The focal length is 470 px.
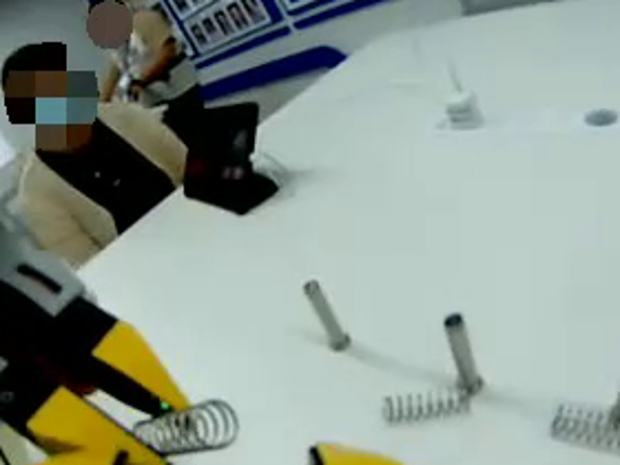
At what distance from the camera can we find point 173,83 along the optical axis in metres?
2.302

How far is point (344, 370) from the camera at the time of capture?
31.4 cm

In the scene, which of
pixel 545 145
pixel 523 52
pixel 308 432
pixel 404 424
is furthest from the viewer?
pixel 523 52

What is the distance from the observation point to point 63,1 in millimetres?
3992

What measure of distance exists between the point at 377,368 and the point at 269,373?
0.088 metres

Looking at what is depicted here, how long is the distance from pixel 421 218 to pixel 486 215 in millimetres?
64

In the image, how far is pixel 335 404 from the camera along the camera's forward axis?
0.292 metres

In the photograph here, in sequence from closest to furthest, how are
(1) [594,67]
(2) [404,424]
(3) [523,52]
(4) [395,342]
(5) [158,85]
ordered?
(2) [404,424] < (4) [395,342] < (1) [594,67] < (3) [523,52] < (5) [158,85]

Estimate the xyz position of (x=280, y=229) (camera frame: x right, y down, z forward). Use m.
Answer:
(-0.034, -0.004, 0.533)

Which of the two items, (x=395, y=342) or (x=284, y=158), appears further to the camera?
(x=284, y=158)

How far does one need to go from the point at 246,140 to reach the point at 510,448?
0.486 metres

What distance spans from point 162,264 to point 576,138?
52.3cm

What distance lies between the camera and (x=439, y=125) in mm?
574

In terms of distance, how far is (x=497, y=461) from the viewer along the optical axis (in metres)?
0.210

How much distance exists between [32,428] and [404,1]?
2.586 meters

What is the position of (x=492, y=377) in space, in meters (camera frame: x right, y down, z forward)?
(0.113, 0.085, 0.256)

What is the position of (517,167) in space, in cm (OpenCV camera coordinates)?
(20.5, -6.2, 42.2)

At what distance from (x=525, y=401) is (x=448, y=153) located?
327 millimetres

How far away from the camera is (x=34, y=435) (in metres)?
0.124

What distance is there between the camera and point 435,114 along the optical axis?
607 mm

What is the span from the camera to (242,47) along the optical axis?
328.0cm

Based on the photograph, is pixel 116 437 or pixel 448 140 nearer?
pixel 116 437

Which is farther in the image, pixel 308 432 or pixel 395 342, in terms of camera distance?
pixel 395 342
